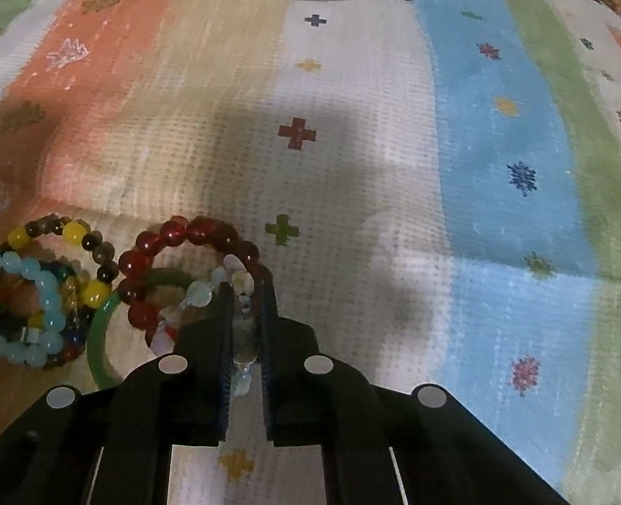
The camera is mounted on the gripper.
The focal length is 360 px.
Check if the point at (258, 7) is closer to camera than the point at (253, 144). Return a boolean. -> False
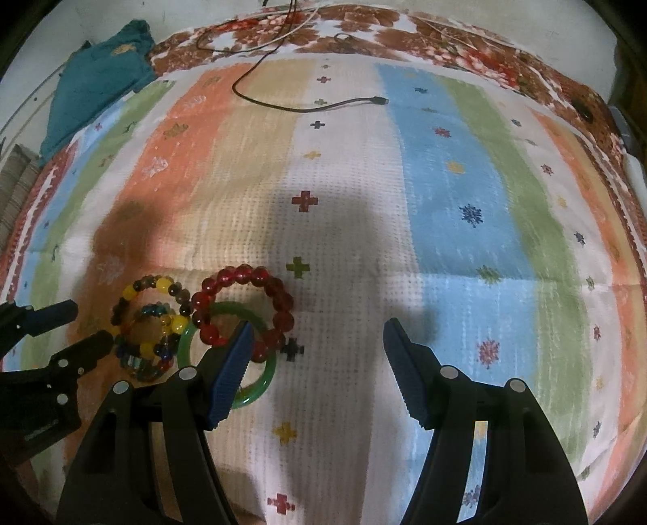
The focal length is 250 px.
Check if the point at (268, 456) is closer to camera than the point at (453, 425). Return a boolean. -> False
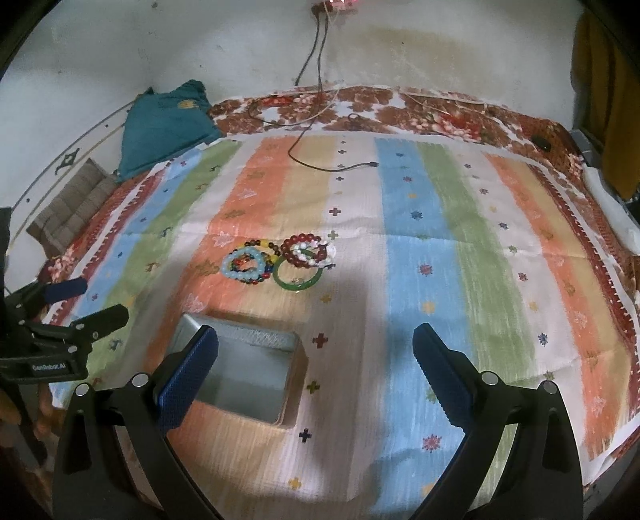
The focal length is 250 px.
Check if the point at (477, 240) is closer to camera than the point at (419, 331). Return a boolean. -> False
